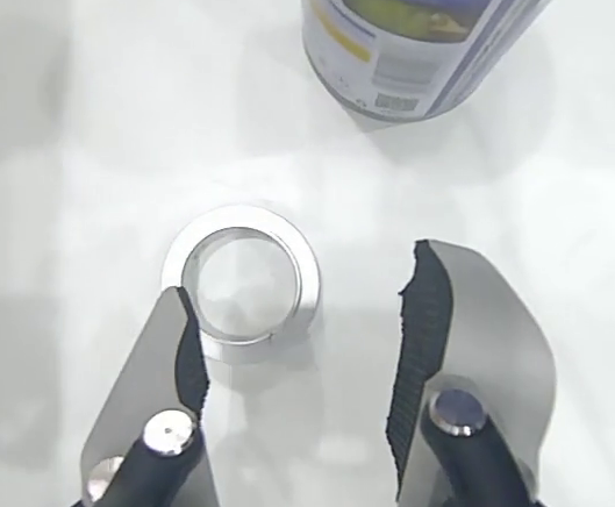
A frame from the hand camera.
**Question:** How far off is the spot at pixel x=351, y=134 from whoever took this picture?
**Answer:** 18.1 cm

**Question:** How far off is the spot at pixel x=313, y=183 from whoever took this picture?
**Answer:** 18.1 cm

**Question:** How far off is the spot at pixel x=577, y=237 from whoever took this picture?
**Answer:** 17.8 cm

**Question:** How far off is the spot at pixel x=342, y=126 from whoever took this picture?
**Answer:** 18.1 cm

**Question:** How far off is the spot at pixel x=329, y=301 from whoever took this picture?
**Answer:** 18.0 cm

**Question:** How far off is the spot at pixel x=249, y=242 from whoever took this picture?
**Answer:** 18.1 cm

